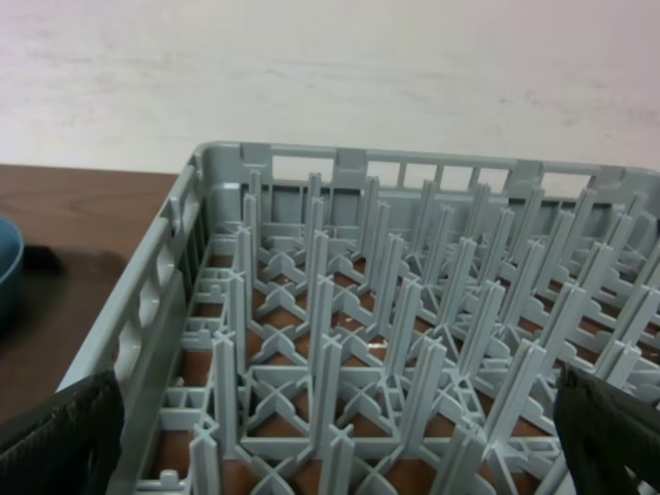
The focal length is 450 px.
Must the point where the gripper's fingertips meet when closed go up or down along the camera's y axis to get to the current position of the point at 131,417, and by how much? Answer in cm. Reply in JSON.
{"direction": "down", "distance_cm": 5.1}

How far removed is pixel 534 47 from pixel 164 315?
0.513 m

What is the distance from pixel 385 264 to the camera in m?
0.333

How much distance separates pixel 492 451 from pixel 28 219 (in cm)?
48.4

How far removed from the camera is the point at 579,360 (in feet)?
1.088

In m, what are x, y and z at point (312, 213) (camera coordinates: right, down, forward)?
(-0.016, -0.031, 0.415)

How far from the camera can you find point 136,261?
248 millimetres

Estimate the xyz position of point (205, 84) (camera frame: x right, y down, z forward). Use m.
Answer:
(-0.151, -0.198, 0.539)

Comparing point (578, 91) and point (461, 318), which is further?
point (578, 91)

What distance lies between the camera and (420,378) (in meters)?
0.242

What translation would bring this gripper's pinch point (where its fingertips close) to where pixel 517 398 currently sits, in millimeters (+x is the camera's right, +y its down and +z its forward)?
(103, 48, 148)

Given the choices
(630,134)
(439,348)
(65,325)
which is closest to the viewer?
(439,348)

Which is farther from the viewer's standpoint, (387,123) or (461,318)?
(387,123)

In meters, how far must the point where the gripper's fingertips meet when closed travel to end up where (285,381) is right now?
0.208

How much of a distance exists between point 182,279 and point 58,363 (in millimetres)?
98

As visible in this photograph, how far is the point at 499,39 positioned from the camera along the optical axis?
0.524 meters

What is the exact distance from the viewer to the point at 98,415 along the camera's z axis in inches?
3.65

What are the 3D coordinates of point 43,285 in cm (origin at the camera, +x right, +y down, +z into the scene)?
(-24.0, 3.2, 37.0)

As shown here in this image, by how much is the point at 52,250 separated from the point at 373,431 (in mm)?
335

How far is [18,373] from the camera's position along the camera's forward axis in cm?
29.3

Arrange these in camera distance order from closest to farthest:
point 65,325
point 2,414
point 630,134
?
point 2,414 → point 65,325 → point 630,134

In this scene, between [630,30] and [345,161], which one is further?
[630,30]

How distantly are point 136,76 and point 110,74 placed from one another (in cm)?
3.1

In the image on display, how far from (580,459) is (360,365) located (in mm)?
238

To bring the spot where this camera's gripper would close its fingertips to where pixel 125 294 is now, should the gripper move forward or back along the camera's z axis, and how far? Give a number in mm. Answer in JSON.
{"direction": "forward", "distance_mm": 130}

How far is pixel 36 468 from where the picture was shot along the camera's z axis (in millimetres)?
74

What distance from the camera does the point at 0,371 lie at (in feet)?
0.962
